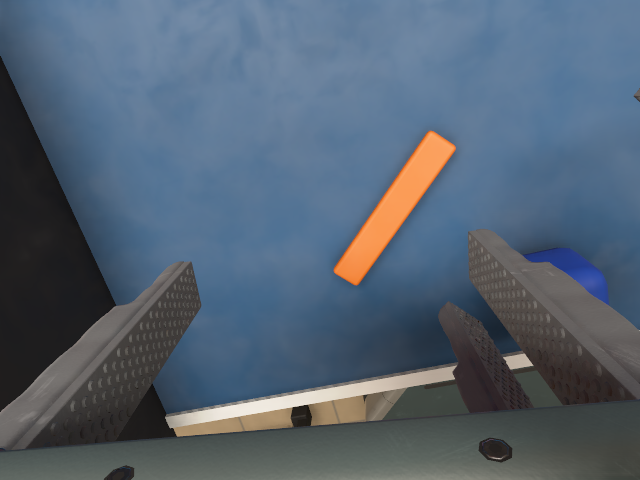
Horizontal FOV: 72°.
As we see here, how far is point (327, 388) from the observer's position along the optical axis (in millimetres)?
361

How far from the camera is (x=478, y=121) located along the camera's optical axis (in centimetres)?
28.7

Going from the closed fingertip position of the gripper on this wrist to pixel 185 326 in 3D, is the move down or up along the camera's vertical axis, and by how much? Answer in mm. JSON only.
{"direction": "down", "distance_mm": 24}

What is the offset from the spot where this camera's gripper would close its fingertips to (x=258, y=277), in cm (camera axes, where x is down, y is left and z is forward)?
(1.5, 5.1, 12.9)

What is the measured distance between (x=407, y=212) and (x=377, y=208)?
21 mm

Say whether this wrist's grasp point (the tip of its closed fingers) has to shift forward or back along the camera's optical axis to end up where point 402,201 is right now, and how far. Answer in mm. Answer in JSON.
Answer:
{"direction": "forward", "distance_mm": 92}

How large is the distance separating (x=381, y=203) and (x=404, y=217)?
0.02 meters

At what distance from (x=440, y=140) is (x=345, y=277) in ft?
0.38

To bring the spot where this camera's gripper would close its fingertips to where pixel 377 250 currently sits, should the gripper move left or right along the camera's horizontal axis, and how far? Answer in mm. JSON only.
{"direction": "right", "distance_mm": 36}

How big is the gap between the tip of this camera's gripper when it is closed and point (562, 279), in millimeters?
99

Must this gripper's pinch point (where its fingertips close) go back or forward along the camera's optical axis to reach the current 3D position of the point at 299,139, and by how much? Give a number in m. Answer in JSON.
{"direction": "forward", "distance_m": 0.092}

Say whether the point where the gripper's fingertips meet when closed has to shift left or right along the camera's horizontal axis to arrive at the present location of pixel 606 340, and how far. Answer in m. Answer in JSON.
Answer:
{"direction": "right", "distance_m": 0.064}

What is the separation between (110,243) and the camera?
338 millimetres

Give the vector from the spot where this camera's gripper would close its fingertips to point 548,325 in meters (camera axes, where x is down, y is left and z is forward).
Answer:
(0.010, -0.060, -0.083)

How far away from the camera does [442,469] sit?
0.210ft

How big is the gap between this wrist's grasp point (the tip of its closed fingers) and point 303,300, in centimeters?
13.8

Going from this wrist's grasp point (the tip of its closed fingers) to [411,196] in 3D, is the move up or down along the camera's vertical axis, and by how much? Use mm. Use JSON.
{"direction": "up", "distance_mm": 43}

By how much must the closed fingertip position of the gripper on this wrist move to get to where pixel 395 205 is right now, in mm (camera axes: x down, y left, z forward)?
(-38, -47, 94)

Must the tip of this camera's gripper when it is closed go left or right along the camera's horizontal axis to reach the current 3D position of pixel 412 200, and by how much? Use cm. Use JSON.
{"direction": "right", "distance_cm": 5.8}

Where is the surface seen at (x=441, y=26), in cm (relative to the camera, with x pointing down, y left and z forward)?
(-13.1, -7.4, 27.0)
